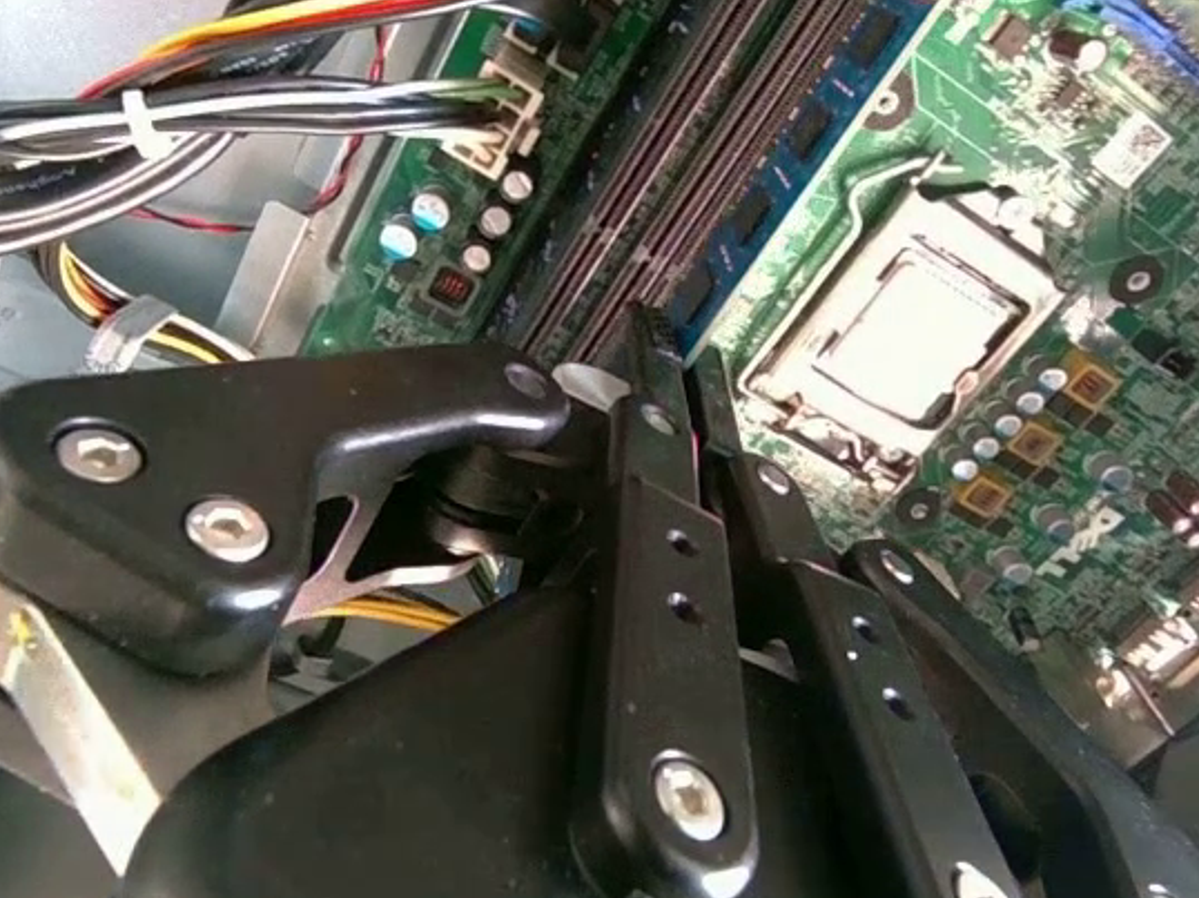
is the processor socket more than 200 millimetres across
no
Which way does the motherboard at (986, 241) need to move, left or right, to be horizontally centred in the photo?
left
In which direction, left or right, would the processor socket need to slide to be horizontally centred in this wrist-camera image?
left
